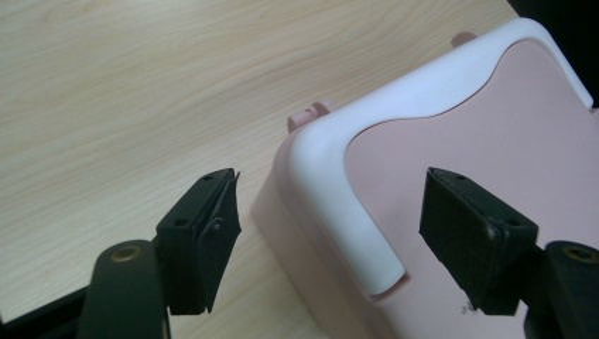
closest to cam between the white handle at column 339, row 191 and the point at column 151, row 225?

The white handle at column 339, row 191.

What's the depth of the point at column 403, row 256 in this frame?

About 134 mm.

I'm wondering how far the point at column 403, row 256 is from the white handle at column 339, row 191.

About 40 mm.

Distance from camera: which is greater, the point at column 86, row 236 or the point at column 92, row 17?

The point at column 92, row 17.

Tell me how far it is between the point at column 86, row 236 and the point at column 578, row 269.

About 280 mm.

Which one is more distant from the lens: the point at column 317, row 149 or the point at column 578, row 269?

The point at column 317, row 149.

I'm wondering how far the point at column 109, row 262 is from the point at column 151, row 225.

About 204 mm.

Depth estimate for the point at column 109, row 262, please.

About 63 mm.

